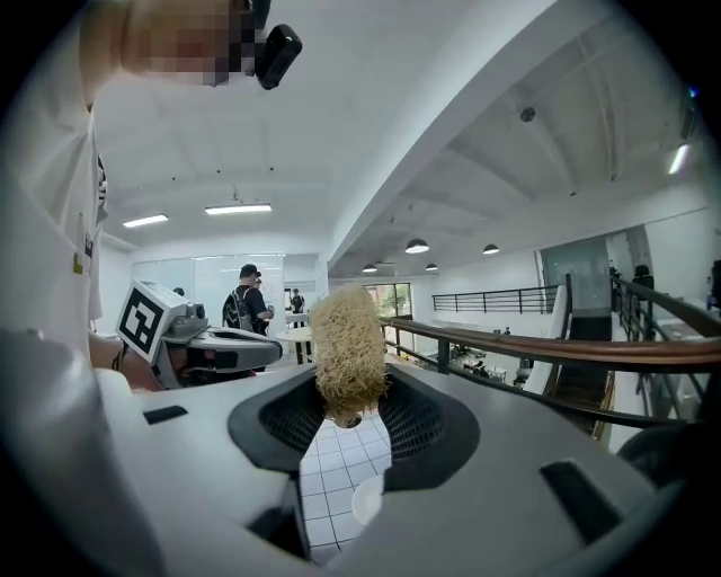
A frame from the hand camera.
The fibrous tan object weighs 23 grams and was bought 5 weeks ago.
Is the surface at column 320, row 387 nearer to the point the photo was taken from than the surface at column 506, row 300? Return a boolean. True
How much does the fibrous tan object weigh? It weighs 23 grams.
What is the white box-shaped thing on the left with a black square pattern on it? A cube with a printed marker
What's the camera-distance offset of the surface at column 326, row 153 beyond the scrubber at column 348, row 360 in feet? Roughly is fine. 8 feet.
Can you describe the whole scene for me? A gripper with dark, textured jaws is in the foreground, holding a rough, straw-coloured fibrous object above a white surface with grid lines. Around it is a bright white room with ceiling lights, a few people standing in the background, and a railing and stairs on the right. Part of a person in a white top is close by on the left, along with another device carrying a patterned cube.
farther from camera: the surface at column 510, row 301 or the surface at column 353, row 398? The surface at column 510, row 301.
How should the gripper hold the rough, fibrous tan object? Grip it gently but firmly around the body so the loose fibres don't get crushed or pulled out.
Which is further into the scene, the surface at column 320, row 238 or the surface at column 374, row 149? The surface at column 320, row 238.
